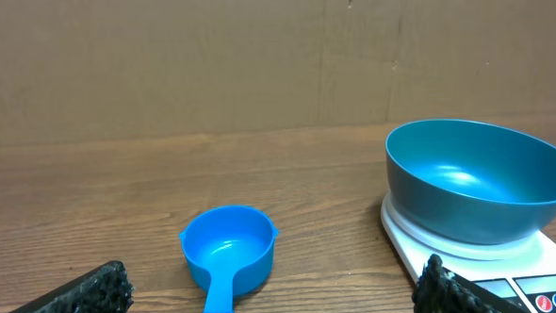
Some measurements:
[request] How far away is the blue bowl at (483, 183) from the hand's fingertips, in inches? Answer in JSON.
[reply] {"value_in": 14.0}
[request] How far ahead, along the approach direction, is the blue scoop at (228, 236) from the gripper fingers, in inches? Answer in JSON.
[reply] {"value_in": 7.7}
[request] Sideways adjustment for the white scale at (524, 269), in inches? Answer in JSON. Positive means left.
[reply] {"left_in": -8.9}
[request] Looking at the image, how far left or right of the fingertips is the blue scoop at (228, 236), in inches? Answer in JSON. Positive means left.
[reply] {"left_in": 2.1}
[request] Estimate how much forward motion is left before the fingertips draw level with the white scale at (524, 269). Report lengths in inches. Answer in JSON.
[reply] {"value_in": 5.5}
